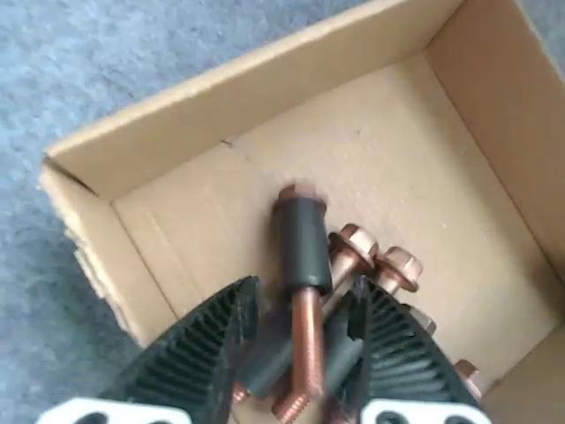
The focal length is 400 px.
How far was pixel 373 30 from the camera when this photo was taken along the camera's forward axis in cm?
13.1

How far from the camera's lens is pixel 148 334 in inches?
4.03

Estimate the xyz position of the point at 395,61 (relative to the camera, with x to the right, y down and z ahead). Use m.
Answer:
(0.045, -0.066, 0.175)

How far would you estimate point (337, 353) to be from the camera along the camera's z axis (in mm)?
138

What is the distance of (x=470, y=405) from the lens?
76mm

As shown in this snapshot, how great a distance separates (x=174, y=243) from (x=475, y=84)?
13.6 cm

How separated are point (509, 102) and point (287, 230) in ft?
0.328

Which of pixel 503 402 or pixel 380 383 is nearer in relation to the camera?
pixel 380 383

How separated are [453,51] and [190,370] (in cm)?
15.6

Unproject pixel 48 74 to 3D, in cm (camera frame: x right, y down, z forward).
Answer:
(-9.1, -5.1, 14.9)

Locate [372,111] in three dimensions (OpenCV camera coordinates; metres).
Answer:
(0.034, -0.043, 0.171)

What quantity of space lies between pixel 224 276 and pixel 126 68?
89 mm

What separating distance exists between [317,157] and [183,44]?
0.071 metres

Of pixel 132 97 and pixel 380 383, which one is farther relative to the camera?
pixel 132 97

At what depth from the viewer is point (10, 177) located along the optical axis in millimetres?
141

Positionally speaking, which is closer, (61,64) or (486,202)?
(61,64)

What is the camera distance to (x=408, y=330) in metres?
0.097

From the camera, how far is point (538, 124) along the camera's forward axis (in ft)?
0.487

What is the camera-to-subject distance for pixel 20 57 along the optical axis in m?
0.147

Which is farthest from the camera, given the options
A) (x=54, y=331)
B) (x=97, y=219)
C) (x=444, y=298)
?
(x=444, y=298)

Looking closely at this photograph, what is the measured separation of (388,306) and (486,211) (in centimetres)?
9.5

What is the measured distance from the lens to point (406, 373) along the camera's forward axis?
84 millimetres

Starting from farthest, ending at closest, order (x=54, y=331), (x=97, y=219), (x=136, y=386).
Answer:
(x=54, y=331) → (x=97, y=219) → (x=136, y=386)
